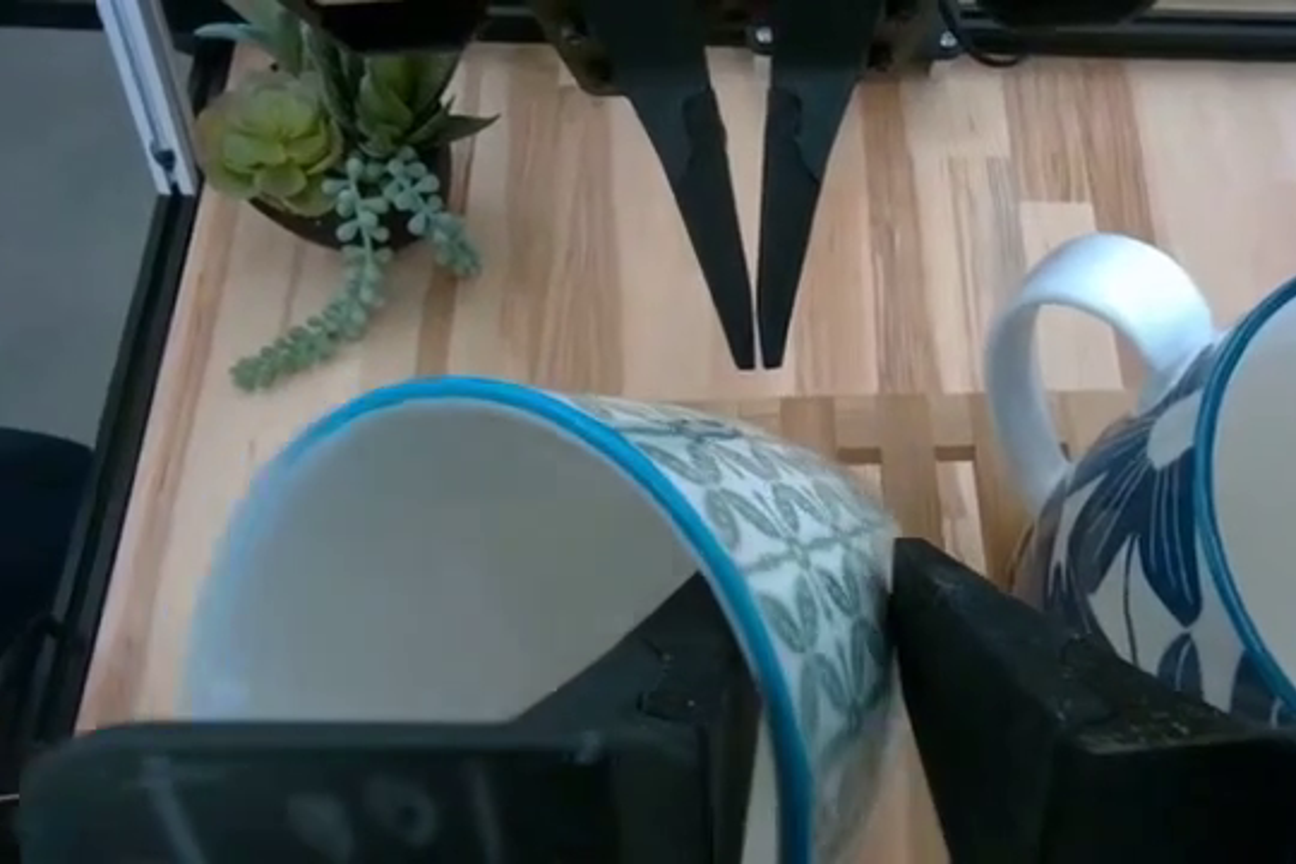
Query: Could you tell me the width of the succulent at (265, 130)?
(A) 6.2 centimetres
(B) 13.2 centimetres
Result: (A) 6.2 centimetres
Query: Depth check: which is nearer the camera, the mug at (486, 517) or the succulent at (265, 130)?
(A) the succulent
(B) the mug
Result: (B) the mug
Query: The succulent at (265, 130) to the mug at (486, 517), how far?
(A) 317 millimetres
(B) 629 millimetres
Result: (A) 317 millimetres
